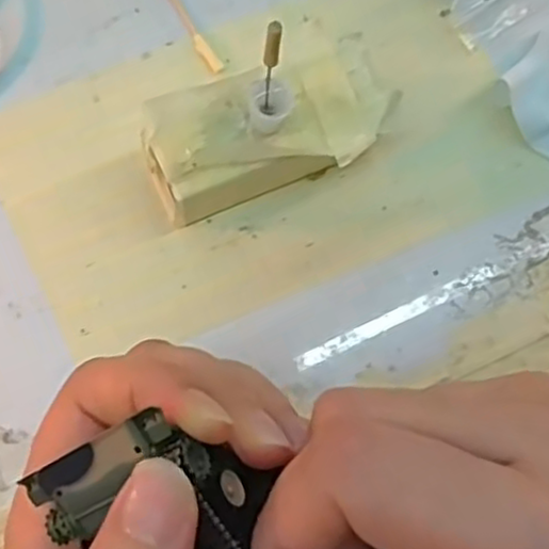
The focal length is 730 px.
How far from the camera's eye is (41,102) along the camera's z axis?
27.2 cm

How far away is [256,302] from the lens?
0.866 ft

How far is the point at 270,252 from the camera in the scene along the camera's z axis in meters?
0.268

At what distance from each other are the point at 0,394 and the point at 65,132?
100 millimetres

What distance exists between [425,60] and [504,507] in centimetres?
20.0

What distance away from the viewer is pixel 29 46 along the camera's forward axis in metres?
0.276

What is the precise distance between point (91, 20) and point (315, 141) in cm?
11.0

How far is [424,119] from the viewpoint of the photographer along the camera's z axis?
28.2cm

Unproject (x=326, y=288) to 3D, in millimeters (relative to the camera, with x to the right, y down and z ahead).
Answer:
(19, 5, 269)

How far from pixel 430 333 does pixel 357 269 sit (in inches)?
1.34

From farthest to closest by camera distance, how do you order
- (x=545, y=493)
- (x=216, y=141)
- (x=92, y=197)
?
(x=92, y=197), (x=216, y=141), (x=545, y=493)

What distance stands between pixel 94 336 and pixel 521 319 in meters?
0.154

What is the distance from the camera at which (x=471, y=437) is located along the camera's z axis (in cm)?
14.9

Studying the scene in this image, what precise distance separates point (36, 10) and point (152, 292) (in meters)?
0.124

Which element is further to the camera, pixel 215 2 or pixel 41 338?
pixel 215 2

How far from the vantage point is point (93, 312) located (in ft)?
0.847

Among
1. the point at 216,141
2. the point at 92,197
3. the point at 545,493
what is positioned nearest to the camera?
the point at 545,493

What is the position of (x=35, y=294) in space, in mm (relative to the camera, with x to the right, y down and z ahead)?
(-86, 7, 257)

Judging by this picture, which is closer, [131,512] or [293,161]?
[131,512]

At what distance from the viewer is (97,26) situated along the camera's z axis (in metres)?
0.282

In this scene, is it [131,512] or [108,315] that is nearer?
[131,512]

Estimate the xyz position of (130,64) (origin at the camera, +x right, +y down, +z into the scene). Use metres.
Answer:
(-0.057, -0.083, 0.279)

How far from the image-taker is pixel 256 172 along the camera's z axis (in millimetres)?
243
